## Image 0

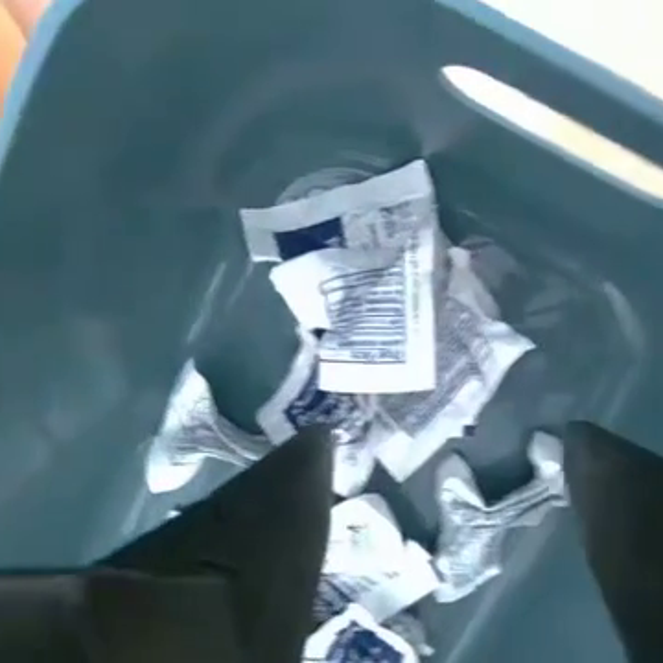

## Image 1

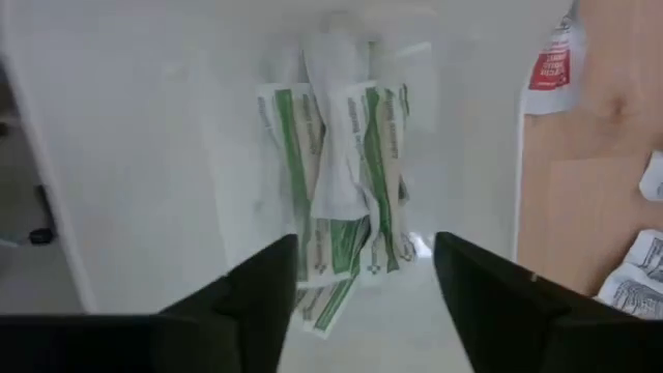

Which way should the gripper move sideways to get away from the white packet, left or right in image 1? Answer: Left
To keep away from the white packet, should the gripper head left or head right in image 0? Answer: Left
